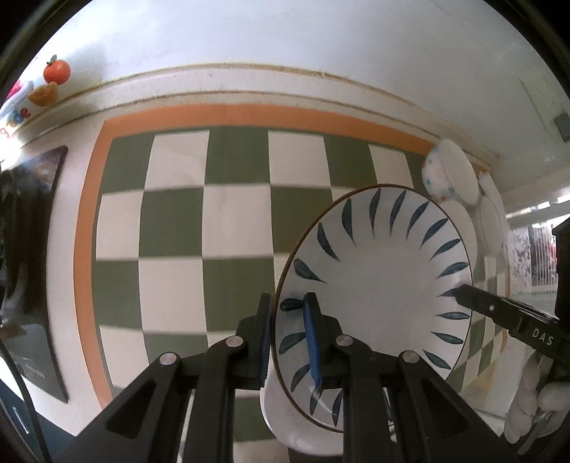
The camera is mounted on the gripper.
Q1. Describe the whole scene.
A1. A black gripper reaches over a checked surface, in front of a large white plate decorated with dark leaf shapes. Other white dishes sit beneath and behind the plate, and a flat black object lies at the left. Small colourful items, including something that looks like a tomato, are in the upper left corner.

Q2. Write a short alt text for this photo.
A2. A black robotic gripper in front of a white patterned plate over a checked surface, seen through a wide-angle lens.

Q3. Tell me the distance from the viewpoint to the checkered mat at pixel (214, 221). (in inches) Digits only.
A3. 8.9

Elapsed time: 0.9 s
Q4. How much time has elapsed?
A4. The elapsed time is 0.9 s.

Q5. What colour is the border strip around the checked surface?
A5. Orange-brown

